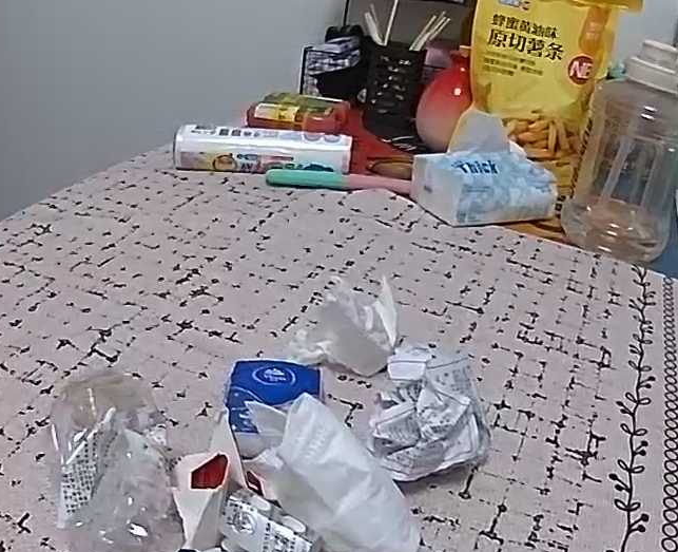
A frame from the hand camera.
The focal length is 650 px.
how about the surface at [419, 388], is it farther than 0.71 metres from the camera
No.
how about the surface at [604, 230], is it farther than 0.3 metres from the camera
Yes.
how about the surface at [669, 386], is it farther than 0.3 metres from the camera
Yes.
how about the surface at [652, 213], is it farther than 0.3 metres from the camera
Yes.
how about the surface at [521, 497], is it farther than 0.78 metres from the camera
No.
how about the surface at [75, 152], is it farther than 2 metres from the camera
No.
